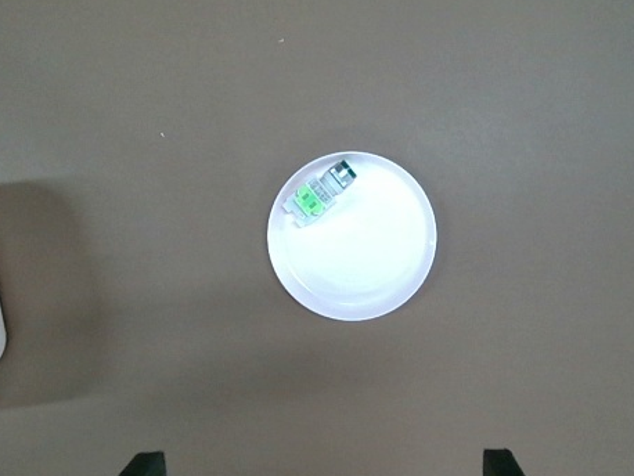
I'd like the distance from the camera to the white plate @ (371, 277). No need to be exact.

60 cm

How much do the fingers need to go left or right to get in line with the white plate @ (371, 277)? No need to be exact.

right by 3 cm

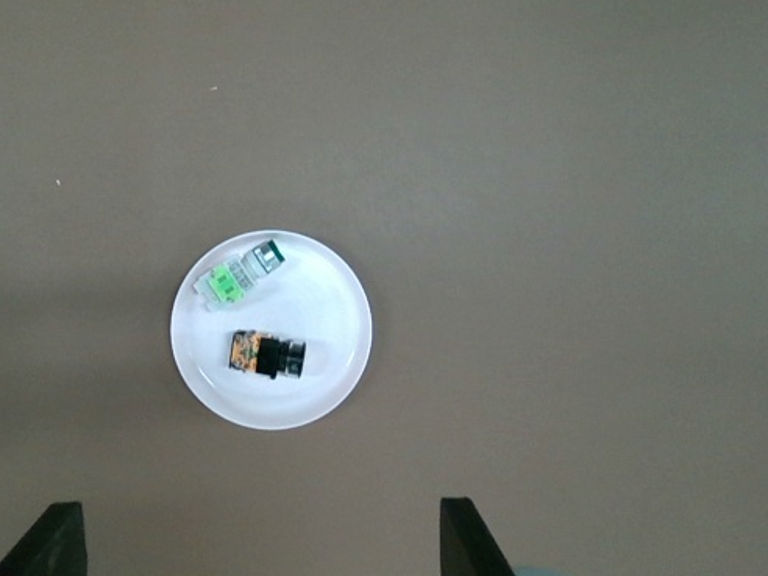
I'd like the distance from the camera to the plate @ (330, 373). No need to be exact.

57 cm

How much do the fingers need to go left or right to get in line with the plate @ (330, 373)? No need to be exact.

right by 4 cm

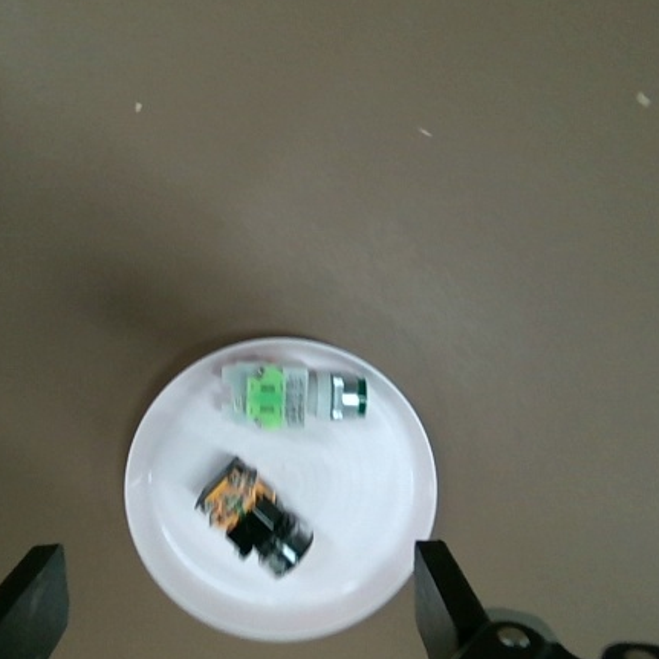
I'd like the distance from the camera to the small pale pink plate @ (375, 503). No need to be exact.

36 cm

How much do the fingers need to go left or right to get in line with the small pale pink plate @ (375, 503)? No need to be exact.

right by 7 cm

